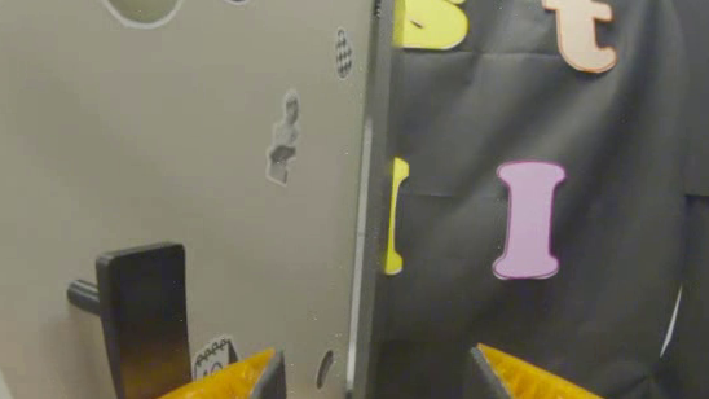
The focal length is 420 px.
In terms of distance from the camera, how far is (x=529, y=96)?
813 mm

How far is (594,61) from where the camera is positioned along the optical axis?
0.758 m

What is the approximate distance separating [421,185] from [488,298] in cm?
32.2

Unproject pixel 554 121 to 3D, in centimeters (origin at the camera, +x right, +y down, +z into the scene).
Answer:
(42.7, -19.1, 80.5)

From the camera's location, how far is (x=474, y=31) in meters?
0.833

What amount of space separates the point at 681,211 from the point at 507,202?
0.415m

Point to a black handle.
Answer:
[145,323]

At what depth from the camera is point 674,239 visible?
2.324 ft

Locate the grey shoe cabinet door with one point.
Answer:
[167,147]

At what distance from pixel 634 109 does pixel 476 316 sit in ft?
2.091

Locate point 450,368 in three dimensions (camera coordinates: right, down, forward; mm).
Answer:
(224, 456, 886)

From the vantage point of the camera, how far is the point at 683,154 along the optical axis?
0.696m

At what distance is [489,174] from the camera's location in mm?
852

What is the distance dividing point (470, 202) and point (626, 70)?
50.5cm

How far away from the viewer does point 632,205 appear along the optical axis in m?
0.755

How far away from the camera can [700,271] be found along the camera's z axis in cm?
63.2
